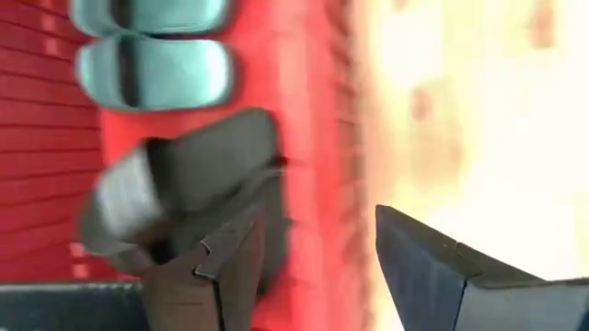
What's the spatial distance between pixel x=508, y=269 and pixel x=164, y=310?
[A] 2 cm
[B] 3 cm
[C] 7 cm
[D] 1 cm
C
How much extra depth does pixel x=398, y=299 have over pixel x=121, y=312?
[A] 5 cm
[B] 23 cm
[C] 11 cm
A
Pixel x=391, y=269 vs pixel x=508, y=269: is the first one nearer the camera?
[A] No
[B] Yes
A
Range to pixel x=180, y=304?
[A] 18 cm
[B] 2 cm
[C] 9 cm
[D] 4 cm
D
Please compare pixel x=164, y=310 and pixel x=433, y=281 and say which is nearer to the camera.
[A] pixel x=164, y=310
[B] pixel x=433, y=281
A
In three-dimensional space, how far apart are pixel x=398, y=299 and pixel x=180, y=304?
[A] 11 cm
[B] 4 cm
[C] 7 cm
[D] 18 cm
C
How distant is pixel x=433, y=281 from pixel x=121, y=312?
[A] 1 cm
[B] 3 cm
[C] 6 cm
C
